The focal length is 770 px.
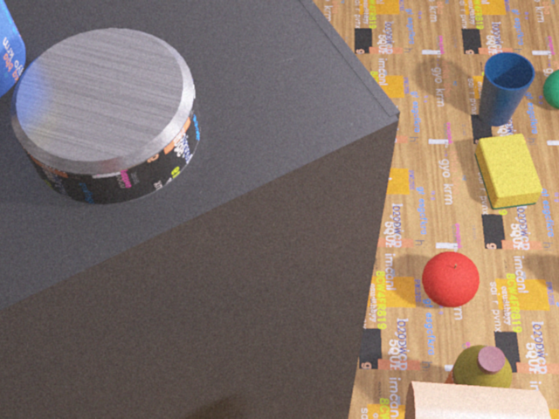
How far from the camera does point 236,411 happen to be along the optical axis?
63.5 centimetres

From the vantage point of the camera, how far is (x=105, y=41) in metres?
0.367

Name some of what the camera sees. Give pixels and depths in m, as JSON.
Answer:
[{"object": "cup", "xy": [506, 76], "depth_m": 1.201}, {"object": "sponge", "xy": [507, 172], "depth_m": 1.135}]

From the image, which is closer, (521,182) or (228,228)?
(228,228)

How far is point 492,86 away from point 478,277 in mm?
298

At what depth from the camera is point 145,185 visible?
352 mm

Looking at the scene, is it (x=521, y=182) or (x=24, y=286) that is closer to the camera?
(x=24, y=286)

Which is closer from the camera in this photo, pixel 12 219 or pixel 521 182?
pixel 12 219

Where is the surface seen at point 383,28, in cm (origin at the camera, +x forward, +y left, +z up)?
(133.9, -18.3, 31.7)

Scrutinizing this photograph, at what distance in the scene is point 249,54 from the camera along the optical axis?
406mm

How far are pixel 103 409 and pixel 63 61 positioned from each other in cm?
23.4

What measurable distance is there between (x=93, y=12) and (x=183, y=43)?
5.7 cm

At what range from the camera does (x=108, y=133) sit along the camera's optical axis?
0.340 metres

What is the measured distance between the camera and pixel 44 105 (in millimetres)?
349

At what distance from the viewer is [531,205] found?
1152 millimetres

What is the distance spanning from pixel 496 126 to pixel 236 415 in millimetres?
760

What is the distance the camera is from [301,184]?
1.260ft

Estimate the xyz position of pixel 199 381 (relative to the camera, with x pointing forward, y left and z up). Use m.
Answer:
(0.534, 0.056, -0.120)
